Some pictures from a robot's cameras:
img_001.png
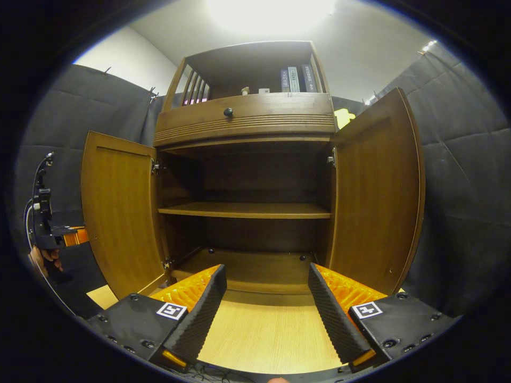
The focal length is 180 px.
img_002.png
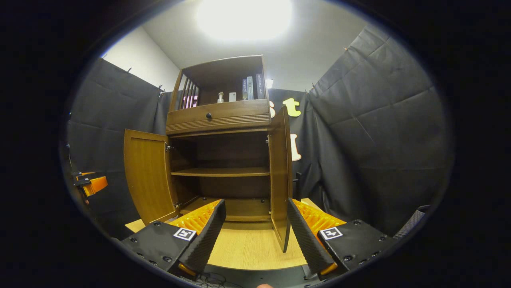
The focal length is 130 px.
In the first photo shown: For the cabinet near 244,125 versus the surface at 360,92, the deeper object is the surface at 360,92.
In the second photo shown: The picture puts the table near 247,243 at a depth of 454 millimetres.
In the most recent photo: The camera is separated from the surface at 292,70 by 1616 millimetres.
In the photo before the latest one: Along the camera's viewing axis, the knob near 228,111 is 425 millimetres out.
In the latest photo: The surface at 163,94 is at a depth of 1089 millimetres.
